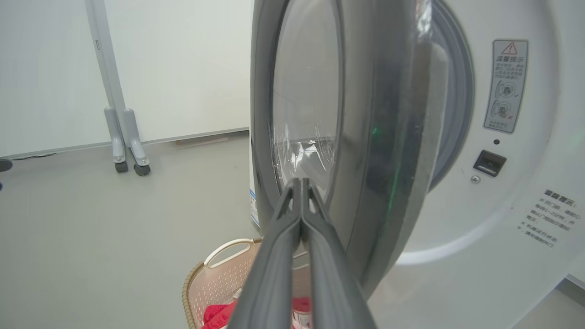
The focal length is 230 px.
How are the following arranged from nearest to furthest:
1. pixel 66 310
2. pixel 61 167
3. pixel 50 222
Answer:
1. pixel 66 310
2. pixel 50 222
3. pixel 61 167

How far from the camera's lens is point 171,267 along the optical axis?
57.6 centimetres

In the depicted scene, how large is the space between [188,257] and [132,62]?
0.747 metres

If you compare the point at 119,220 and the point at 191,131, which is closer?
the point at 119,220

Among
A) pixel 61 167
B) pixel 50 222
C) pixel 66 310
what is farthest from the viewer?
pixel 61 167

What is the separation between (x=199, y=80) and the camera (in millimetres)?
943

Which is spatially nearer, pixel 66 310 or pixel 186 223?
pixel 66 310

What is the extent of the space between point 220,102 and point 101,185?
1.856ft

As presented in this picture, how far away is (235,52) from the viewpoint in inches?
38.64

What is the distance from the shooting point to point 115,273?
543mm

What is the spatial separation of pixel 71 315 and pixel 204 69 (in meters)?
0.873

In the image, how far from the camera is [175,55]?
2.833 feet

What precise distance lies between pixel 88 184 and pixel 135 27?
1.992 feet

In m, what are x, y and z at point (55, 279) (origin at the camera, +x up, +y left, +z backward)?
(-0.280, 0.561, -0.506)

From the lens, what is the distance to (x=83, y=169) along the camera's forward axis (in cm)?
89.2

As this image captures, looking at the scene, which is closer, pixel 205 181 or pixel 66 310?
pixel 66 310

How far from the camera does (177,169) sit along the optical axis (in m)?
0.965

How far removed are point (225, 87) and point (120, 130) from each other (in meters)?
0.477

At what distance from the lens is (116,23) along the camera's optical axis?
2.569 feet

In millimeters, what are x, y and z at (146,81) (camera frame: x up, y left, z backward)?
(320, 559, -863)

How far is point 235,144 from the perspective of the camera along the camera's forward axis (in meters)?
1.227

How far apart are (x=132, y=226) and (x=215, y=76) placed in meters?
0.666

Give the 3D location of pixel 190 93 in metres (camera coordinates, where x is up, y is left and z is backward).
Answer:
(0.297, 0.424, -0.956)
